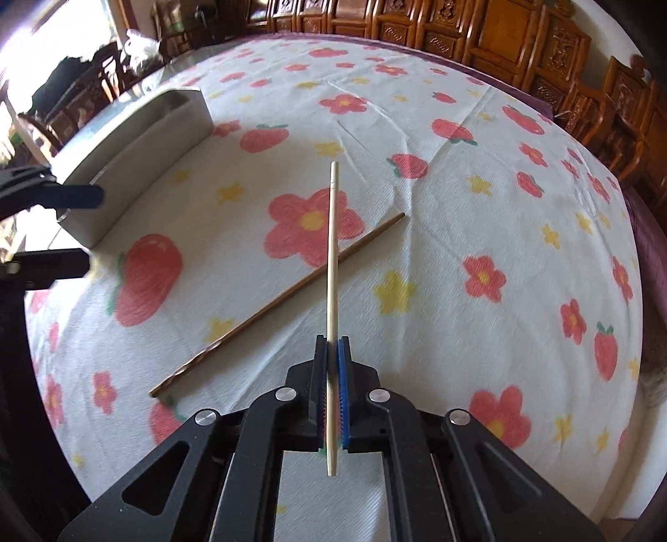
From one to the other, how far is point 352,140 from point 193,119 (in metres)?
0.169

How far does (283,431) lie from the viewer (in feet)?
0.220

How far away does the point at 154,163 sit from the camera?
19.3 centimetres

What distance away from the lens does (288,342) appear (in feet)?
0.453

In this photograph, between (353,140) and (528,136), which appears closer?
(353,140)

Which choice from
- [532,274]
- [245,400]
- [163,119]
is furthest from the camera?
[163,119]

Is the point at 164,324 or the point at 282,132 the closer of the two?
the point at 164,324

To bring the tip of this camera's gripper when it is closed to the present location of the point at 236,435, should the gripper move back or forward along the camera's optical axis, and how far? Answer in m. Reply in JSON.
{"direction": "back", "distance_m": 0.063}

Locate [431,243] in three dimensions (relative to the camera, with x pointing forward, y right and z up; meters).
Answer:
(0.161, 0.066, 0.025)

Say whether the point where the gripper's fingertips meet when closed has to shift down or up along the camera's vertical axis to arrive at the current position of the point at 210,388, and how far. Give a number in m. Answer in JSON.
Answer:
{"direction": "down", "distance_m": 0.025}

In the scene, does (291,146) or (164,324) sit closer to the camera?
(164,324)

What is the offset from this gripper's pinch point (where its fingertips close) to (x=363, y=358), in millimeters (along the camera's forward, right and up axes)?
(4, 16, -5)

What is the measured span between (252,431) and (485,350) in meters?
0.133

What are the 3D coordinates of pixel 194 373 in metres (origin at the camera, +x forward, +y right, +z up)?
(0.131, -0.082, -0.055)

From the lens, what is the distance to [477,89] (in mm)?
289

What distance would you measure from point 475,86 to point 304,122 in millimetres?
334

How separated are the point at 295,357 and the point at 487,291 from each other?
127 mm

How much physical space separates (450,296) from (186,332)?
0.166m

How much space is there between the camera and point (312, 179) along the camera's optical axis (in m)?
0.189

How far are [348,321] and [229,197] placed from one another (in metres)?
0.135

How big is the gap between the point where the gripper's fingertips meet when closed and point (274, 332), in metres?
0.036

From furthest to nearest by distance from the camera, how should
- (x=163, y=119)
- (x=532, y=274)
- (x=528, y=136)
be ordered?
(x=528, y=136) → (x=163, y=119) → (x=532, y=274)

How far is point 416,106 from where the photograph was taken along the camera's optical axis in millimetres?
243

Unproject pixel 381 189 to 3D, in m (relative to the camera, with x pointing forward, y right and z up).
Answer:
(0.182, 0.037, 0.069)

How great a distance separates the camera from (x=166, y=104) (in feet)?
0.761

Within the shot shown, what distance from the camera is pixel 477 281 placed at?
0.488ft

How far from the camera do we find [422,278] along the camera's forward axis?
5.94 inches
